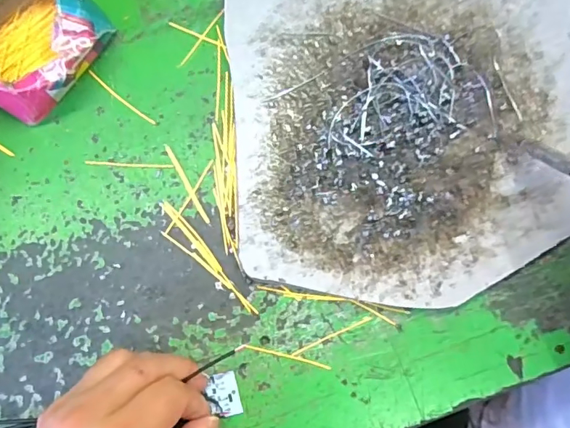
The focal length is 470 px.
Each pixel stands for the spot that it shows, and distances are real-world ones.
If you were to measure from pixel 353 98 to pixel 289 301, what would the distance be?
12.8 centimetres

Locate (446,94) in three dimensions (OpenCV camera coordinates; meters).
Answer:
(0.095, -0.071, 0.311)

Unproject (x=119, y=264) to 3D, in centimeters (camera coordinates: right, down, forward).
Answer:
(-9.9, 3.0, 27.1)

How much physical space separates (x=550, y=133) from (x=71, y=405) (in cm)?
31.5

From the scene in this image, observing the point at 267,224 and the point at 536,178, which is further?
the point at 536,178

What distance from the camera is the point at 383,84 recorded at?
305mm

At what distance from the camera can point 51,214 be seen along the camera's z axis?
10.60 inches

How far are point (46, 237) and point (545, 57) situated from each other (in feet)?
1.070

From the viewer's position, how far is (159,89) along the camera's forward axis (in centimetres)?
29.6

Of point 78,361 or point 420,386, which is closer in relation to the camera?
point 78,361

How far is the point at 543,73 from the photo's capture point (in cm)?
32.8

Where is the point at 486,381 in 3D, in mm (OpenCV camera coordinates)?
(118, 101, 293)

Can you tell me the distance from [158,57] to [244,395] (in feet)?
0.701

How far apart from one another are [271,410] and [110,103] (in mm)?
209

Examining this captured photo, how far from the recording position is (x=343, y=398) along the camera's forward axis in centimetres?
27.9

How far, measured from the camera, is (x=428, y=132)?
0.304 metres

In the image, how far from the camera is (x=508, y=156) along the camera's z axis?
0.313m

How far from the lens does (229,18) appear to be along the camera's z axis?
0.990ft

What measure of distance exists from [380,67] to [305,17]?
0.183ft

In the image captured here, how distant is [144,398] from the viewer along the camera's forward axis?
0.209 meters

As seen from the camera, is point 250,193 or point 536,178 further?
point 536,178
